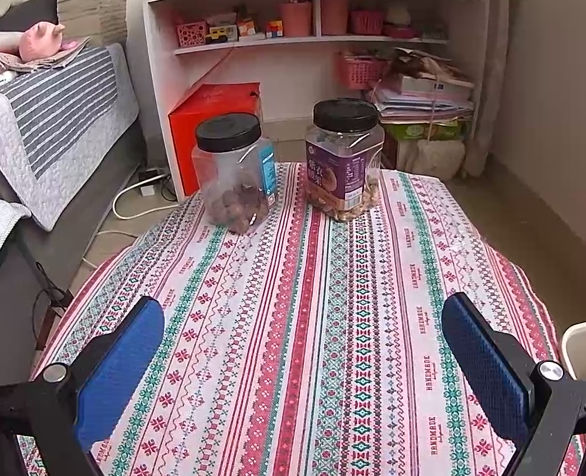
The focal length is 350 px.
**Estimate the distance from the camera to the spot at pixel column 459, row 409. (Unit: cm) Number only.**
29

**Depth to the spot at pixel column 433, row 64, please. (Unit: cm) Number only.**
89

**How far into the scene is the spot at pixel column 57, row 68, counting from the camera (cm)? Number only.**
64

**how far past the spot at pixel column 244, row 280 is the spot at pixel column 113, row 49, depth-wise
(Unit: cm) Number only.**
45

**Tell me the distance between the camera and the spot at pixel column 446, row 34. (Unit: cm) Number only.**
100

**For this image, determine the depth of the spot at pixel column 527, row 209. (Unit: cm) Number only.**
90

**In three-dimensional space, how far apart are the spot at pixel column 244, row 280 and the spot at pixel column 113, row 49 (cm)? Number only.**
96

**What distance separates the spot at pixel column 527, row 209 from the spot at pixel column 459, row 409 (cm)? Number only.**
87

